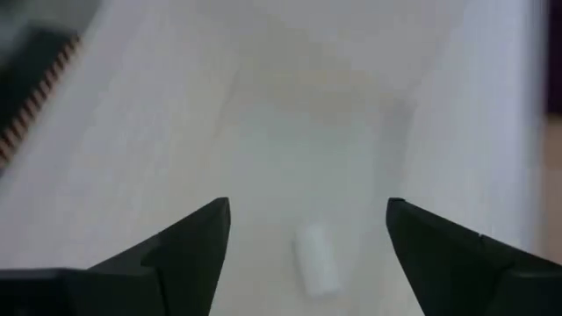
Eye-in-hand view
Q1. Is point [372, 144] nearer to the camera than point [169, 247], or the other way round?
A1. Point [169, 247] is in front.

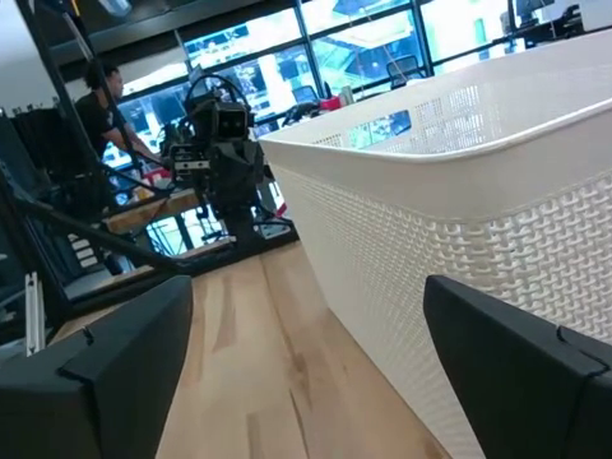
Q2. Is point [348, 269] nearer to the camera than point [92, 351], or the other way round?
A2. Point [92, 351] is in front.

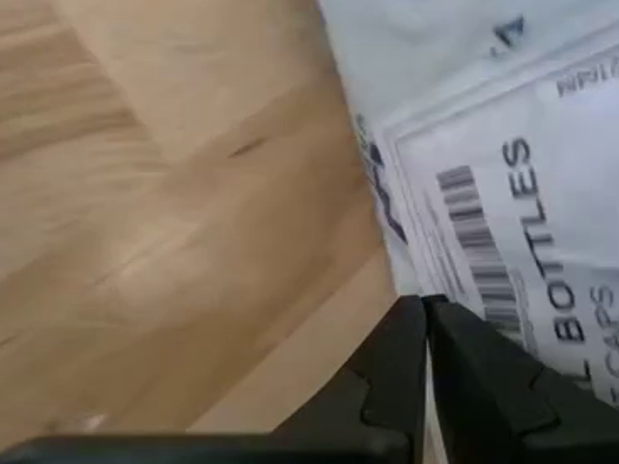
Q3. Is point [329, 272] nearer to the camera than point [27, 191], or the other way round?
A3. Point [27, 191] is in front.

